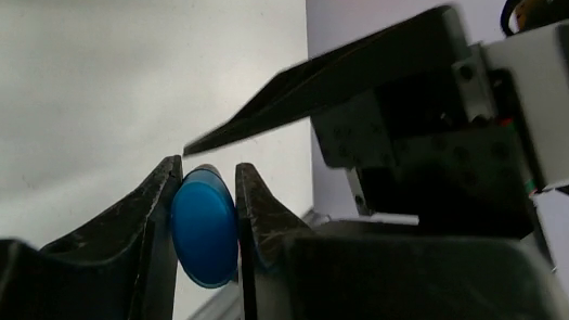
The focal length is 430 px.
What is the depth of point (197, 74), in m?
0.405
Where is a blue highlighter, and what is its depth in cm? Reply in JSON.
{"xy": [204, 210], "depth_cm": 10.3}
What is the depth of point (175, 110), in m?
0.370
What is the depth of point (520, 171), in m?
0.152
